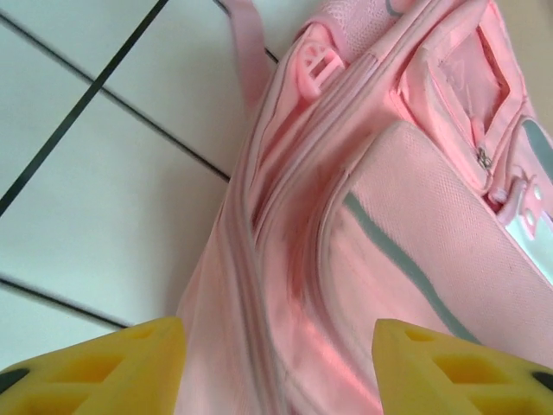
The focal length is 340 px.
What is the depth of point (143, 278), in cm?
17.6
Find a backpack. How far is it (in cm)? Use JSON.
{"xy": [390, 190], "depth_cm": 18.6}
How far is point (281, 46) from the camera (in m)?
0.24
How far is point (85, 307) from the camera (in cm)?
15.9
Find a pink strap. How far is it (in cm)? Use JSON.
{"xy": [246, 25], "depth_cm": 22.7}
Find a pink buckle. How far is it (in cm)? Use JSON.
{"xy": [320, 60], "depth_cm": 19.2}
